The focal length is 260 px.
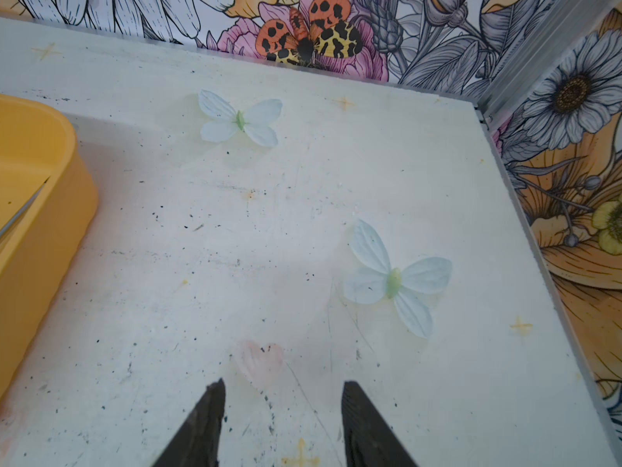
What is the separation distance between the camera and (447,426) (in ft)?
0.678

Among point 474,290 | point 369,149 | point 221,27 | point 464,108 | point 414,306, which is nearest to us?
point 414,306

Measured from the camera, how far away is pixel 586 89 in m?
0.371

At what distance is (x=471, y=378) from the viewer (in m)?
0.230

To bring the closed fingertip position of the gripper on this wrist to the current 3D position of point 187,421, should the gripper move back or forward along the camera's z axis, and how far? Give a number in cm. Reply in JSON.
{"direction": "back", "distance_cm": 2.4}

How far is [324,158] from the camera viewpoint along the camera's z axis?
30.8cm

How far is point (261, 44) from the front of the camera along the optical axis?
39.2cm

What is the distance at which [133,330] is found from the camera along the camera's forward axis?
18.0 cm

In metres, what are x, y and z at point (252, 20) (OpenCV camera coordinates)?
(-0.083, -0.278, 0.370)

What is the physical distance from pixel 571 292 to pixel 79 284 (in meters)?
0.517

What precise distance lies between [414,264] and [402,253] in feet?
0.049

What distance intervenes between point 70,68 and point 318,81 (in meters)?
0.304

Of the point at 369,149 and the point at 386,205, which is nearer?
the point at 386,205

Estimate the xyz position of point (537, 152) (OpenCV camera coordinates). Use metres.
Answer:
(0.320, -0.107, 0.413)

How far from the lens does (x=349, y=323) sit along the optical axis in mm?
225

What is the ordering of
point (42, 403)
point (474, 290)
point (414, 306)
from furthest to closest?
point (474, 290)
point (414, 306)
point (42, 403)

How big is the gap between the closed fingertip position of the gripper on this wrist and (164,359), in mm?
133

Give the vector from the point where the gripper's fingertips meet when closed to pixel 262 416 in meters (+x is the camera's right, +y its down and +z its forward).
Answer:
(-0.023, 0.067, 0.087)

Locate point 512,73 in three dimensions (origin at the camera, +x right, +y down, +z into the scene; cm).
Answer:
(30.1, -22.4, 43.9)

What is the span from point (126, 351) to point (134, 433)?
5.0 centimetres

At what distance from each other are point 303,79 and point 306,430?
37.5 centimetres

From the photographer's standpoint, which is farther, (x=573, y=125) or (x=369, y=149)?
(x=573, y=125)

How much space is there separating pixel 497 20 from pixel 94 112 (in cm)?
52.5

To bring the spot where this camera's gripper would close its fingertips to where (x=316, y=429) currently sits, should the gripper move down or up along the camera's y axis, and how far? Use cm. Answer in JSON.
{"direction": "down", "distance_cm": 7.7}

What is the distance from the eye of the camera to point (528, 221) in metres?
0.406

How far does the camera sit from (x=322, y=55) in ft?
1.346

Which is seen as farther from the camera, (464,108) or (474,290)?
(464,108)
